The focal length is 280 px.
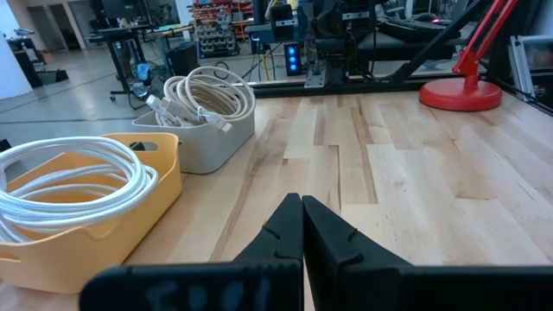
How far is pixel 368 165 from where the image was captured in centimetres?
35.3

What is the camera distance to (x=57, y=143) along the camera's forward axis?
316 mm

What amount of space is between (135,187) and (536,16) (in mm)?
825

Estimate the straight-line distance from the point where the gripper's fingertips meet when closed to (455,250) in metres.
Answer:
0.203

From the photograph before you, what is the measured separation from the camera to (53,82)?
4094 mm

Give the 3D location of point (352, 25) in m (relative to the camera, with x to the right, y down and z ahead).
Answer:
(0.163, -0.298, 0.624)

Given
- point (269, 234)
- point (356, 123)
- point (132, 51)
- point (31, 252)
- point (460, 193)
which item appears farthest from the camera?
point (132, 51)

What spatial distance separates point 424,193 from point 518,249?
9.0cm

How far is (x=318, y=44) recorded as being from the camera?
66.5 cm

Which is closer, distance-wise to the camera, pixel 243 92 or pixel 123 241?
pixel 123 241

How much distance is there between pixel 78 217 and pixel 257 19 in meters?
1.014

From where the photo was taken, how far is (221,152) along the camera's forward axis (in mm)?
413

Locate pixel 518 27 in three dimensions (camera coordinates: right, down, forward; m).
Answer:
(0.522, -0.286, 0.603)

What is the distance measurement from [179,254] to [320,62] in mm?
584

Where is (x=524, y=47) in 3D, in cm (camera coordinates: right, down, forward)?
(52.7, -23.7, 59.4)

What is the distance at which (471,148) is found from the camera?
0.356 meters

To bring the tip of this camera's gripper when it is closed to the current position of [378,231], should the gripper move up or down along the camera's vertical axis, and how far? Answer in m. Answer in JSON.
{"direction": "down", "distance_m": 0.050}

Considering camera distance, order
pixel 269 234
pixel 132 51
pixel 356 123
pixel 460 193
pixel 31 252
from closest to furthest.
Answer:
pixel 269 234, pixel 31 252, pixel 460 193, pixel 356 123, pixel 132 51

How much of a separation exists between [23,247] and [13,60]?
497.1cm

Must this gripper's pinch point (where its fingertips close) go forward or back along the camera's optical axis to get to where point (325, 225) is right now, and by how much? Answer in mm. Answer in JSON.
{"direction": "back", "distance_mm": 31}

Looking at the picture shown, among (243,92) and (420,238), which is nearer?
(420,238)

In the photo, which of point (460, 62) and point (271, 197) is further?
point (460, 62)

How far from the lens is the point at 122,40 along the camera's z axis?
314.6 centimetres

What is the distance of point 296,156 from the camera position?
38.8 centimetres

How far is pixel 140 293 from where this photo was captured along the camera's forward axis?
0.116 ft

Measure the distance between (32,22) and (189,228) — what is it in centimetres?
572.0

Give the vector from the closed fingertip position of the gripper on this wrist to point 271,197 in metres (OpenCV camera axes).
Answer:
(-0.019, 0.026, 0.213)
